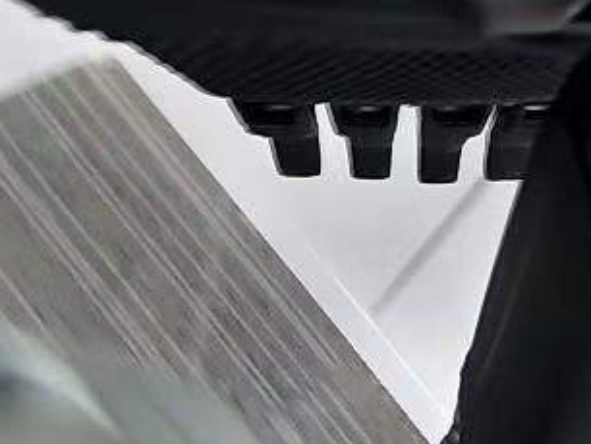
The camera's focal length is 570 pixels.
How far off is the point at (168, 294) from whoever took this picture?
(A) 1.265 meters
(B) 0.578 meters
B
Compute the norm of the vector from the point at (168, 294) to the point at (236, 51).
(A) 0.065 meters
(B) 0.531 meters
(C) 0.131 meters
(D) 0.264 meters
B
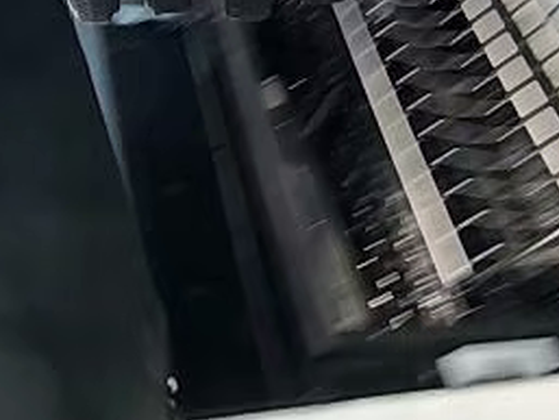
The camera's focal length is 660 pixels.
How far off is the point at (85, 214) from whoever took this picture?
(A) 0.057 meters
(B) 0.030 meters
A
Compute the norm of the vector from the point at (327, 349) to the point at (479, 349).
(A) 0.126 meters
(B) 0.288 meters
(C) 0.084 meters
(D) 0.191 meters
C
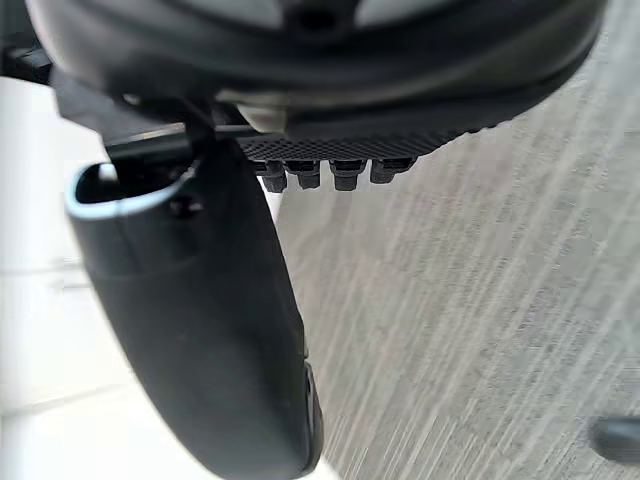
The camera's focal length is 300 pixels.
How far off is the point at (525, 209) from whoever took this picture?
(A) 1.543 meters
(B) 2.529 meters
(C) 0.941 meters
(D) 0.574 meters
D
Compute the norm of the vector from the point at (461, 239) to the point at (609, 183).
(A) 0.473 meters
(B) 0.254 meters
B
